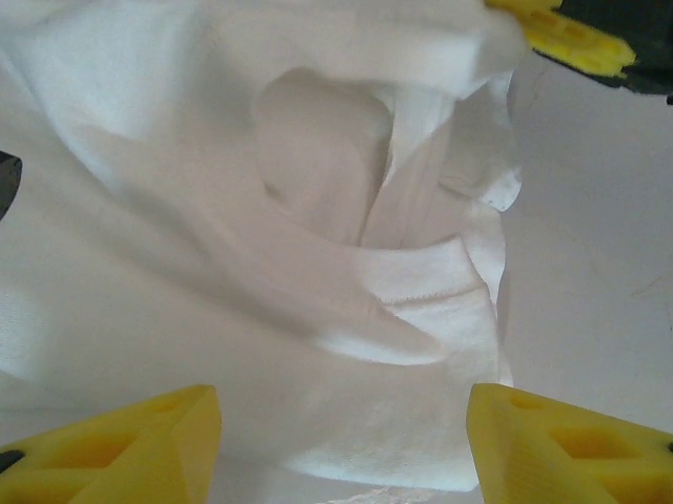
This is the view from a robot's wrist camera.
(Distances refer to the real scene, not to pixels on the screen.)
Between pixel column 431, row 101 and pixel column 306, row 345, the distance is 11.5 centimeters.
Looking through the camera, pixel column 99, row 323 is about 15.3 centimeters away.
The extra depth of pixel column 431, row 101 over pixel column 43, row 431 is 3.0 centimeters.
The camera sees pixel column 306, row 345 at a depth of 16.7 centimeters.
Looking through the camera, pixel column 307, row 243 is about 16.9 centimeters away.
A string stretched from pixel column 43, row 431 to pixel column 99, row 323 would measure 4.1 centimeters.
